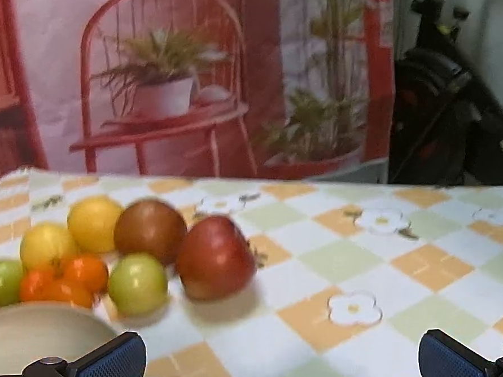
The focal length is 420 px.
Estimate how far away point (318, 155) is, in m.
1.246
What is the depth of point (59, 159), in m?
0.881
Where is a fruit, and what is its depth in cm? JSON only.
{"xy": [215, 262], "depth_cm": 29.2}
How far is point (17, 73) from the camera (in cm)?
74.3
